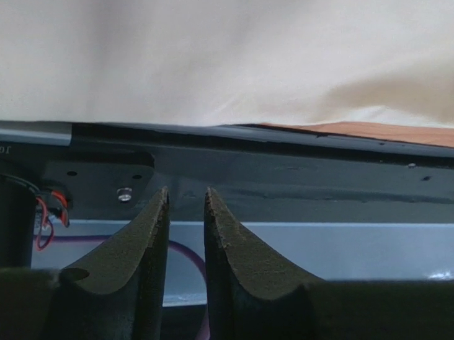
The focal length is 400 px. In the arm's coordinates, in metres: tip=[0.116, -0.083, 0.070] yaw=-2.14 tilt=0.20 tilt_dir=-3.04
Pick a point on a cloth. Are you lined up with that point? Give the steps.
Cloth: pixel (161, 19)
Where the gripper would land: (170, 64)
Error right in the image ≈ -0.002 m
Error up in the image ≈ 0.026 m
Image right, in the arm's axes = (cos(yaw), sin(yaw)) = (cos(-2.14), sin(-2.14)) = (-0.539, -0.842)
Image up, in the arm's axes = (-sin(yaw), cos(yaw)) = (0.842, -0.539)
Move = error right · image right + error up · image up = -0.002 · (-0.539, -0.842) + 0.026 · (0.842, -0.539) = (0.023, -0.012) m
New position = tip + move = (0.116, -0.083) + (0.023, -0.012) = (0.139, -0.095) m
Length of the move = √(0.023² + (-0.012)²) = 0.026 m
Lined up (within 0.02 m)? 0.026 ≥ 0.02, so no
